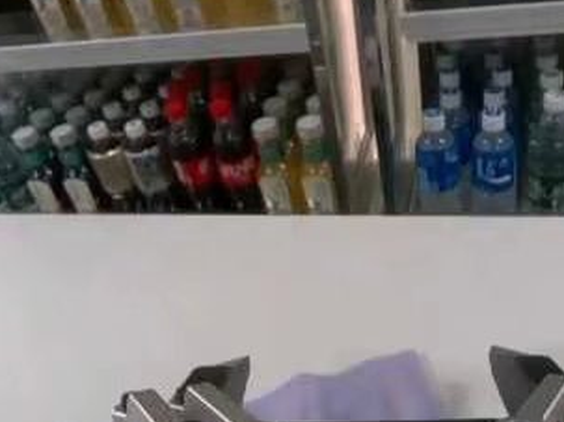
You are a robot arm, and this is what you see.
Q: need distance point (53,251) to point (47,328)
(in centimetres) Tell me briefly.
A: 6.3cm or so.
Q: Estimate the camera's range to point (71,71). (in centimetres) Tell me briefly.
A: Around 125.6cm.
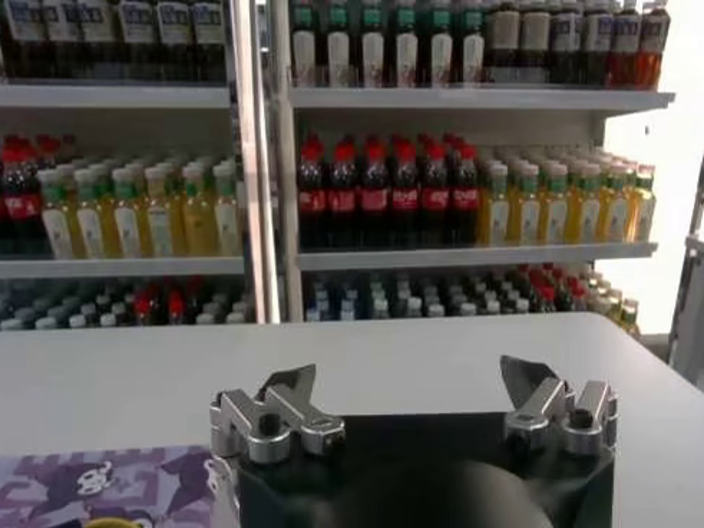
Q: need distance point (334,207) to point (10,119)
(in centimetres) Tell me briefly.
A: 95.0cm or so.
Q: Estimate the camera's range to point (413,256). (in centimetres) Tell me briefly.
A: Around 109.6cm.
